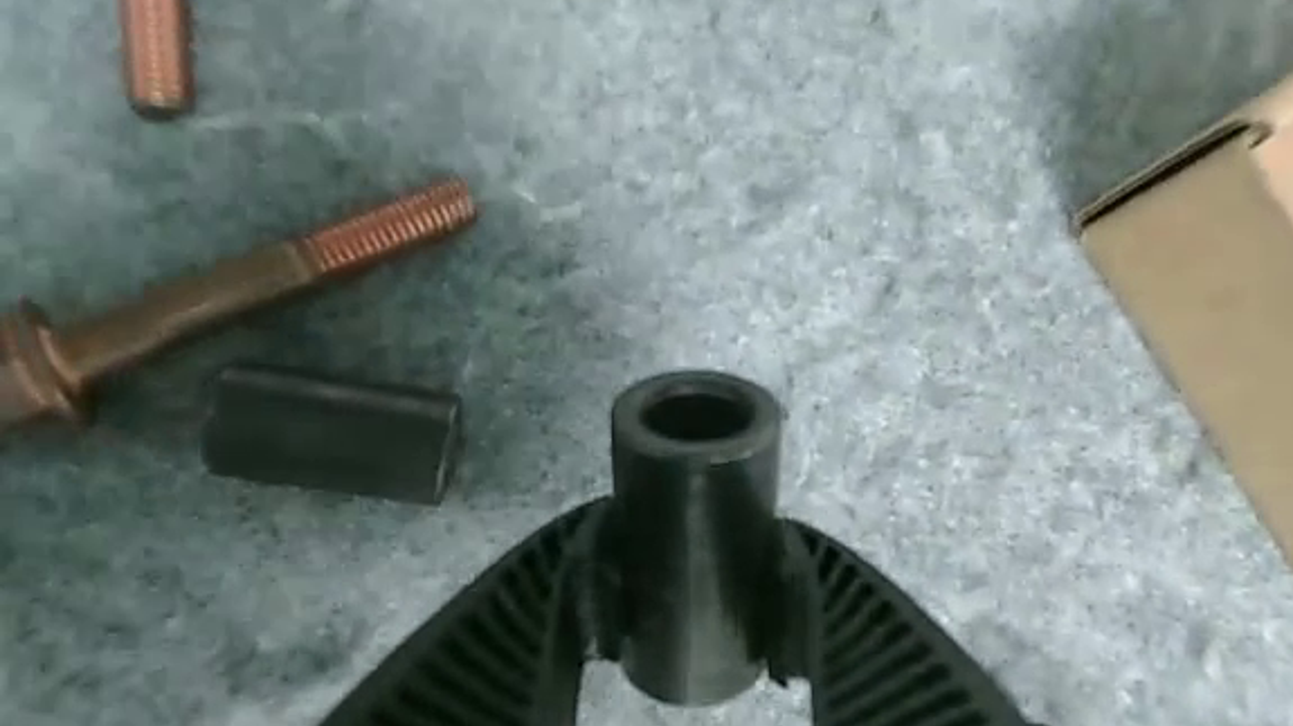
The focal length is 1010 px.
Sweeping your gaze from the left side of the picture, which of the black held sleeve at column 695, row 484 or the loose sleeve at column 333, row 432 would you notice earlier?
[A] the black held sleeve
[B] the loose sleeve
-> B
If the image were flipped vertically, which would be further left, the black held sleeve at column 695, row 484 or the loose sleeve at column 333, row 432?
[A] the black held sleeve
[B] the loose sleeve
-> B
